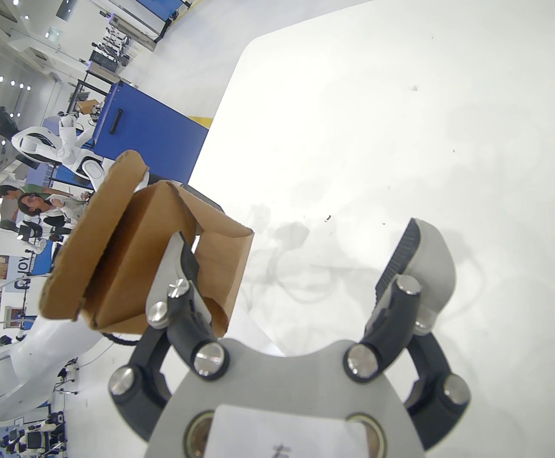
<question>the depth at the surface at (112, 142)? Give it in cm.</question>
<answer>106.0 centimetres</answer>
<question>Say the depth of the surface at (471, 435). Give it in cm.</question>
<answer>16.6 centimetres</answer>
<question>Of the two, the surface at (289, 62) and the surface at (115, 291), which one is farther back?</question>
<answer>The surface at (289, 62)</answer>
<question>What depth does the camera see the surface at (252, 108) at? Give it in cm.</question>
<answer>49.1 centimetres</answer>
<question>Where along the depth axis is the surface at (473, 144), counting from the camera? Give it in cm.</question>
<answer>22.0 centimetres</answer>
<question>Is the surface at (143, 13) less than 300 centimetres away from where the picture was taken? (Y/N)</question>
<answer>N</answer>
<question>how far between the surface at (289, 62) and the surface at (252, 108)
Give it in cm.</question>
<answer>12.4 centimetres</answer>
